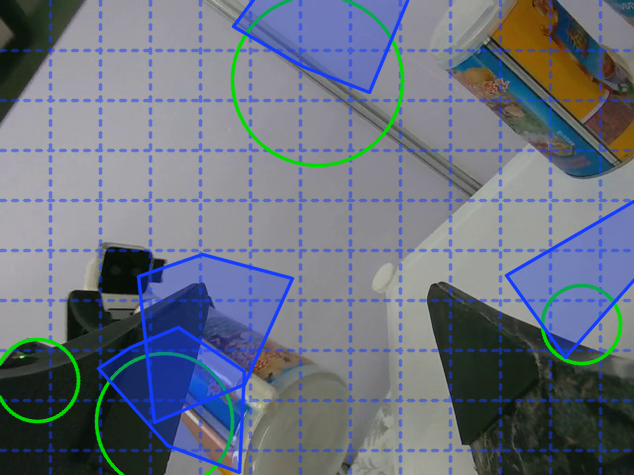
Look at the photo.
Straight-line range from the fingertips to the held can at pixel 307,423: 6.4 centimetres.
